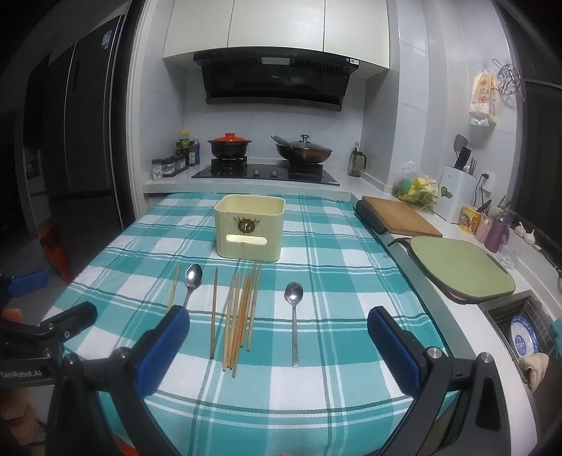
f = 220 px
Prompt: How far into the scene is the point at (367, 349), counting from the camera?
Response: About 0.307 m.

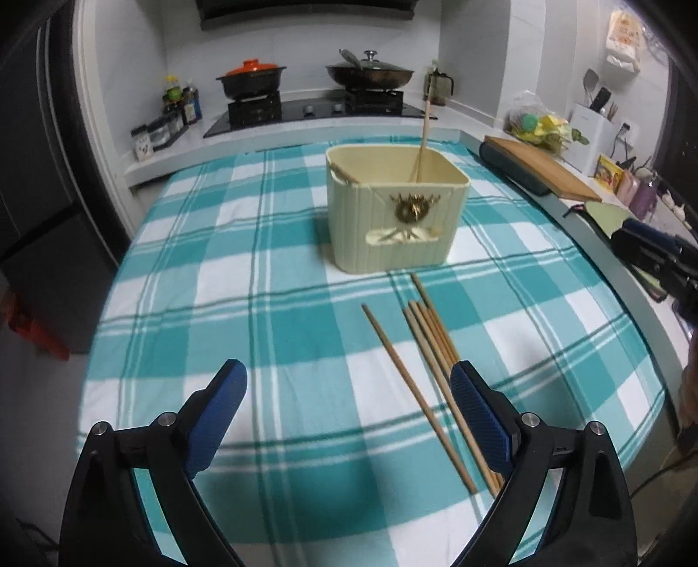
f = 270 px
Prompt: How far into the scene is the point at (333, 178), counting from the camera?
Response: About 0.256 m.

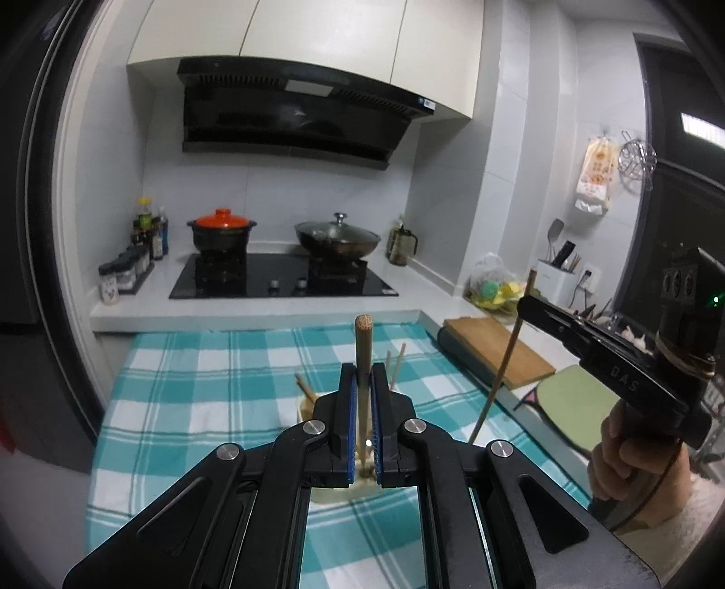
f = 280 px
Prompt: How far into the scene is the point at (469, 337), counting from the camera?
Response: About 0.717 m.

